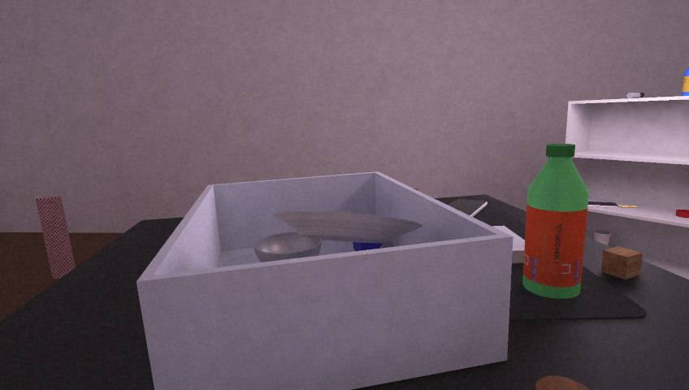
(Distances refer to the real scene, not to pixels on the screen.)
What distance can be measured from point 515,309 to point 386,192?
274mm

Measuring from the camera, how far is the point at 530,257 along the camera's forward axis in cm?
48.4

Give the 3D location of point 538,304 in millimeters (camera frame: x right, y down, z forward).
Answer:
(228, 128, 458)

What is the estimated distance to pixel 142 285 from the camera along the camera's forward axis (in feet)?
0.915

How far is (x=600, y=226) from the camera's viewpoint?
1.827 m

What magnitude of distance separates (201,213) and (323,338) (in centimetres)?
27.7

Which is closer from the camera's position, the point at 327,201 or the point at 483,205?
the point at 327,201

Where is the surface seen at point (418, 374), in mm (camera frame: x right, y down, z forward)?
(65, 158, 343)

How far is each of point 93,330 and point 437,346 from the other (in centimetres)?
38.9

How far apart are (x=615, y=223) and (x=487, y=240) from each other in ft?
5.977

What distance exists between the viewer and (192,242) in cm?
43.9

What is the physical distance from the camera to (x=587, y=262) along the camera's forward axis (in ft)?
1.894

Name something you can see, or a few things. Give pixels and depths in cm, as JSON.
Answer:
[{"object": "bowl", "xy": [285, 246], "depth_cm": 63.0}, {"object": "bottle", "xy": [556, 227], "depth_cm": 45.3}, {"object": "plate", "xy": [347, 226], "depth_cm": 38.8}, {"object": "block", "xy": [621, 262], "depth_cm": 51.4}]

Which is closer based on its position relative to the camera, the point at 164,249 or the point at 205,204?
the point at 164,249

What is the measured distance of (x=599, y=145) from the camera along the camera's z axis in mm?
1776

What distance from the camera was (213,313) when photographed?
0.294m

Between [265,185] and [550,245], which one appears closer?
[550,245]

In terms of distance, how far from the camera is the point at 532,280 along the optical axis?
0.484 metres
